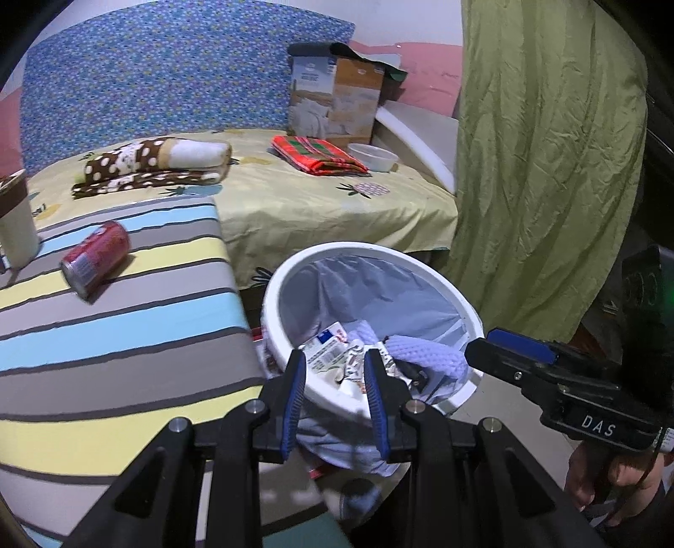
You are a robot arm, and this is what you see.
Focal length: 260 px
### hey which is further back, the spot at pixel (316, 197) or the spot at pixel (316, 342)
the spot at pixel (316, 197)

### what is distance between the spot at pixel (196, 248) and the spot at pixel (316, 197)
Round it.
42cm

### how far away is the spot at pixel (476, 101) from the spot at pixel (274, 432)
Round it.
109cm

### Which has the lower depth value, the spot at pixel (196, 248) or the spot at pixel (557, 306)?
the spot at pixel (196, 248)

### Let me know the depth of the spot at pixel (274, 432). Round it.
7cm

